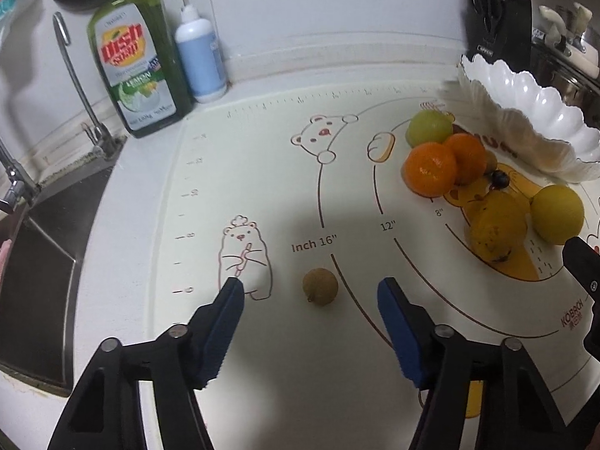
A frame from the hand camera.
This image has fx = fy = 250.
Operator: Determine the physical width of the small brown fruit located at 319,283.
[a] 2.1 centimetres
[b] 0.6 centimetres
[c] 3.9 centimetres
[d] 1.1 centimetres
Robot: a
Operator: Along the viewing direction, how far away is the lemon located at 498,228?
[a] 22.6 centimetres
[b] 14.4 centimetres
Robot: b
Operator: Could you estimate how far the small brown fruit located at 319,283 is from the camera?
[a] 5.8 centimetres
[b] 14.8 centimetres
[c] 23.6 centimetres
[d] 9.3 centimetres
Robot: b
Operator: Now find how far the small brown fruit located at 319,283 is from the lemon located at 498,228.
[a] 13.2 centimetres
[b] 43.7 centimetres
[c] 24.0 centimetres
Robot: a
